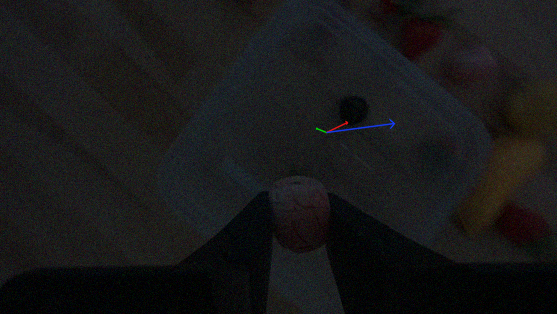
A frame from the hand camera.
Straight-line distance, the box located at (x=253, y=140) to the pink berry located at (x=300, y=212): 0.166 m.
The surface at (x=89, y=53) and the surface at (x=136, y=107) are 0.063 m apart.
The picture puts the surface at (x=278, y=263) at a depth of 0.253 m.
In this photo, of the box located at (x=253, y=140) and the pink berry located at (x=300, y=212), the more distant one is the box.
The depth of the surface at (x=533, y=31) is 0.245 m.
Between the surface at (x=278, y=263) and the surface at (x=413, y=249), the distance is 0.206 m.
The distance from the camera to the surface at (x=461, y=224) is 0.252 m.
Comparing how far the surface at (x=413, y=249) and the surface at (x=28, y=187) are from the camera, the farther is the surface at (x=28, y=187).
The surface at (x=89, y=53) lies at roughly 0.246 m from the camera.
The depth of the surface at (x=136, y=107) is 0.248 m.
